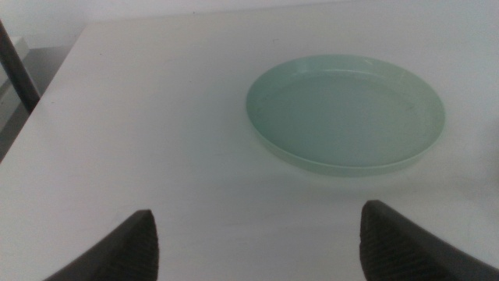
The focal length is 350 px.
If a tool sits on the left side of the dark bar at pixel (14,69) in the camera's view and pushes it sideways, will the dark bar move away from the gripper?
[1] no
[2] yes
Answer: 1
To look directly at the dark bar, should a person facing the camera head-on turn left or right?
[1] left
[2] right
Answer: 2
